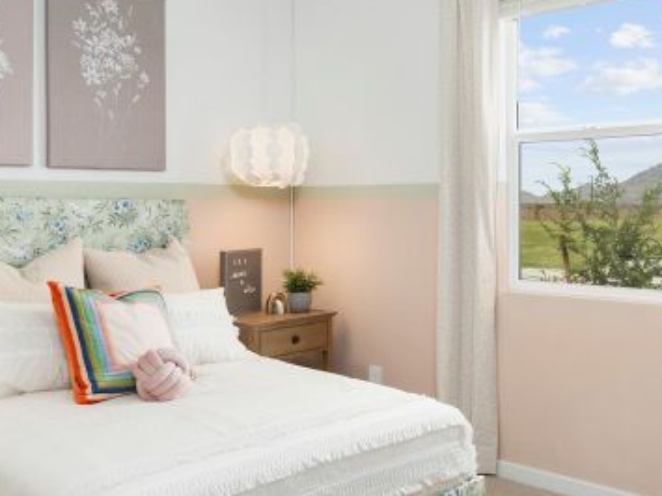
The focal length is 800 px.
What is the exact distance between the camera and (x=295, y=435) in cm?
232

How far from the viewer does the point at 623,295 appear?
10.7ft

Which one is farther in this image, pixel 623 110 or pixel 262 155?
pixel 262 155

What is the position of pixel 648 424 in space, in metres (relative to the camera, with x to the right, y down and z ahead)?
(1.28, 0.71, 3.14)

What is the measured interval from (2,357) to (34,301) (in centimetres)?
32

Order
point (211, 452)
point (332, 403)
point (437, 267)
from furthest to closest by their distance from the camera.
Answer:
point (437, 267) → point (332, 403) → point (211, 452)

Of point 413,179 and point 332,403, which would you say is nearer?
point 332,403

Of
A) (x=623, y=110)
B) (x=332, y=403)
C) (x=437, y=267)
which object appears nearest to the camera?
(x=332, y=403)

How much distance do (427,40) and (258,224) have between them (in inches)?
54.8

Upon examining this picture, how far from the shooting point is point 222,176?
432cm

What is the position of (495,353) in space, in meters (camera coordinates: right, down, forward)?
(0.76, 0.48, 3.62)

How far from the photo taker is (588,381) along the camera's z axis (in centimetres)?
333

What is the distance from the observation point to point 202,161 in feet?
13.9

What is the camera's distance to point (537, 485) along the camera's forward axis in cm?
351

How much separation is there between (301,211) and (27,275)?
1675mm

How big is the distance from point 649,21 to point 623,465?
185cm

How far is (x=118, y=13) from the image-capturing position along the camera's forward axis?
383cm

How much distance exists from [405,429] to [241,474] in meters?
0.60

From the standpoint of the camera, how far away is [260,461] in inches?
84.8

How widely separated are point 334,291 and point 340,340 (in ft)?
0.87

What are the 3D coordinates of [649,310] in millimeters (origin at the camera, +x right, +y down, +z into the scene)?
(1294, 252, 3132)

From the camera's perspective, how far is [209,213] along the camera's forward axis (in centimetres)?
426

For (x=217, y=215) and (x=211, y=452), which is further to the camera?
(x=217, y=215)
